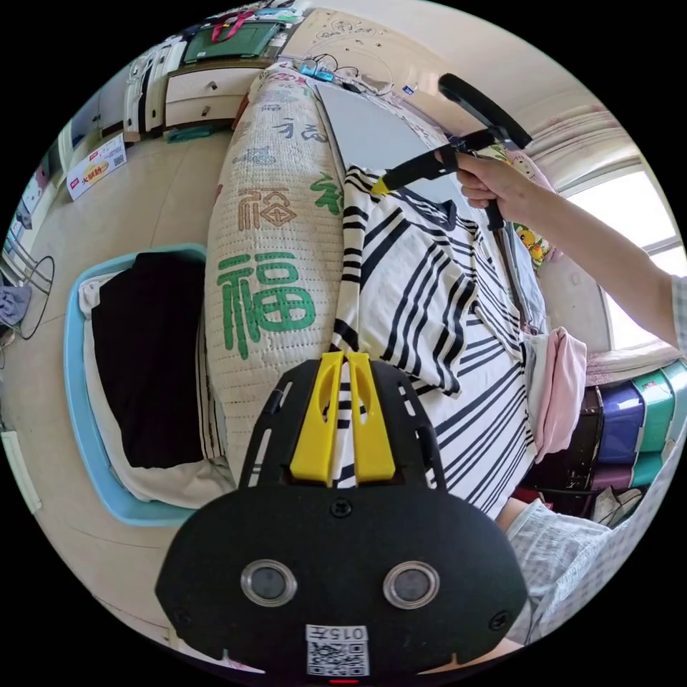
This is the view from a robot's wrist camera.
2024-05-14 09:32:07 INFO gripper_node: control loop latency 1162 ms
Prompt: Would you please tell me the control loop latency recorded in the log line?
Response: The recorded control loop latency is 1162 ms.

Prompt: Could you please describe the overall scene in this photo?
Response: A striped black and white garment is spread out on a bed, and a person's hand holds a black gripper with a yellow tip over it. A second gripper with yellow jaws is in the foreground. Around the bed there are a tub of folded clothes, some drawers and a bright window.

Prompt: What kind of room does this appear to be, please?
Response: A bedroom.

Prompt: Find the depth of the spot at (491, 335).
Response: roughly 42.9 cm

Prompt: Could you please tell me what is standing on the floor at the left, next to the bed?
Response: It is a light blue plastic tub holding black and white fabric items.

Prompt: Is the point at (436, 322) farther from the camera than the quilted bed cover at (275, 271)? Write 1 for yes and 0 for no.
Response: 1

